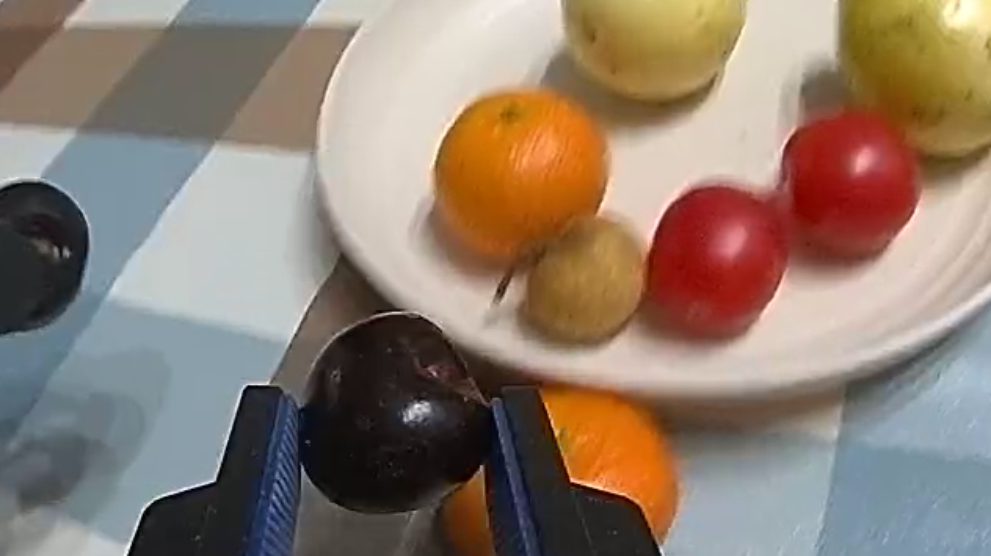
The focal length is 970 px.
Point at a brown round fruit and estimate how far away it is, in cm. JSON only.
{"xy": [590, 276], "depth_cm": 19.4}
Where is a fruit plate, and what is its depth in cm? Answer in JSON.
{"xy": [477, 22], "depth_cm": 29.6}
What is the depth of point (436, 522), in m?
0.190
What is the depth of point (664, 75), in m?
0.231
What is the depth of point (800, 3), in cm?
26.4
